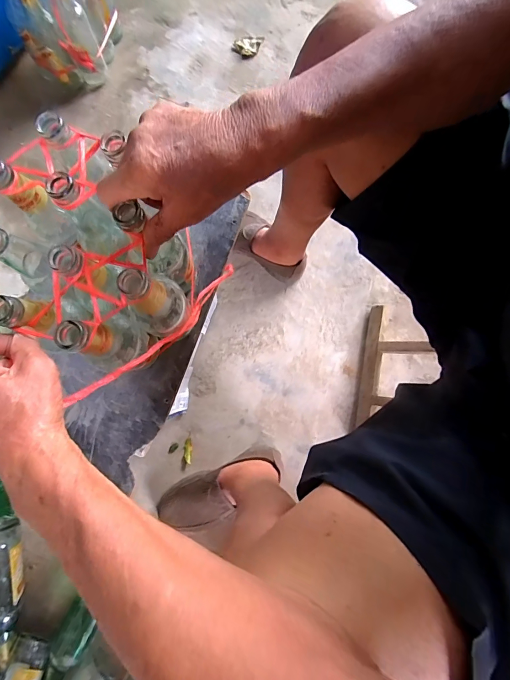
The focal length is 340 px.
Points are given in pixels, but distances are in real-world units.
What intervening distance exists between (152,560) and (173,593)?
2.0cm

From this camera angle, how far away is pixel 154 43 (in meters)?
0.879

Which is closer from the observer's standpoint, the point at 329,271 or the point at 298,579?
the point at 298,579

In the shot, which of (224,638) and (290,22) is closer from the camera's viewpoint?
(224,638)

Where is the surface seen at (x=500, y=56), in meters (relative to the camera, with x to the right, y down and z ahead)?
(0.176, -0.208, 0.247)

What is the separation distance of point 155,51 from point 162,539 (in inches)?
47.14

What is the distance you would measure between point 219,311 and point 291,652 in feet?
2.109

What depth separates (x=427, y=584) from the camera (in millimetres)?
270

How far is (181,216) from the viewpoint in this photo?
10.79 inches

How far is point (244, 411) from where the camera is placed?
2.491ft

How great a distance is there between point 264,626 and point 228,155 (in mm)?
290

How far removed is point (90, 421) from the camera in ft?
1.719

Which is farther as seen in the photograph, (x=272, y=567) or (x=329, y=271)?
(x=329, y=271)

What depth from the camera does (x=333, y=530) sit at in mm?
292

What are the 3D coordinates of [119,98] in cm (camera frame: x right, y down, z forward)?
(-38.7, -69.1, 84.5)

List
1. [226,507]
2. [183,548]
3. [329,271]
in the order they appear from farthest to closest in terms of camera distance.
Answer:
[329,271] > [226,507] > [183,548]

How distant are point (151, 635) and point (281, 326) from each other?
2.124 ft

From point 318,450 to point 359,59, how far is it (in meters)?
0.389

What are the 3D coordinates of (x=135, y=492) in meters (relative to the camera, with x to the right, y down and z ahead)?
(-0.253, 0.310, 0.703)

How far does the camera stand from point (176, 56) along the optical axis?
2.879ft

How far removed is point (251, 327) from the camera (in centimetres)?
78.1

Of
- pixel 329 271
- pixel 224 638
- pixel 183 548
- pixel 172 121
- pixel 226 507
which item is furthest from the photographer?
pixel 329 271

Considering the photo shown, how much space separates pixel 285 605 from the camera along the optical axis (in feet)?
0.706
